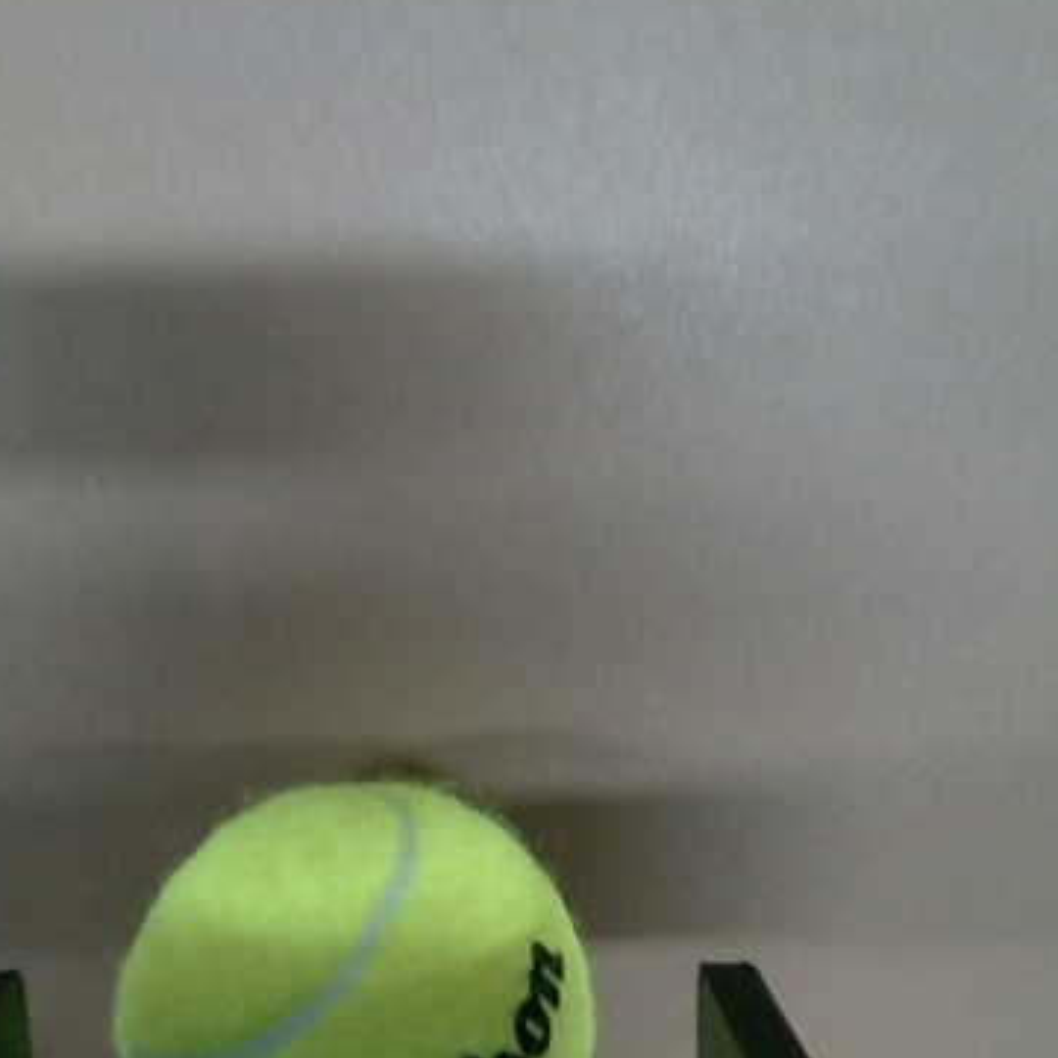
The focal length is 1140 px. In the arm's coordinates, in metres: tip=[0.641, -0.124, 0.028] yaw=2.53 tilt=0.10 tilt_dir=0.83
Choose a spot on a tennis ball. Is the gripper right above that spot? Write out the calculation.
Tennis ball: pixel (357, 1009)
Spot straight below the gripper: (364, 988)
Offset right in the picture ~ 0.001 m
Offset up in the picture ~ 0.011 m
Picture right, in the arm's axes = (cos(yaw), sin(yaw)) = (cos(2.53), sin(2.53)) = (-0.819, 0.574)
Picture up, in the arm's axes = (-sin(yaw), cos(yaw)) = (-0.574, -0.819)
Move = offset right * picture right + offset up * picture up = 0.001 * (-0.819, 0.574) + 0.011 * (-0.574, -0.819) = (-0.007, -0.008) m
New position = tip + move = (0.641, -0.124) + (-0.007, -0.008) = (0.634, -0.132) m
Distance to move = sqrt((-0.007)**2 + (-0.008)**2) = 0.011 m
Lined up (within 0.02 m)? 0.011 < 0.02, so yes
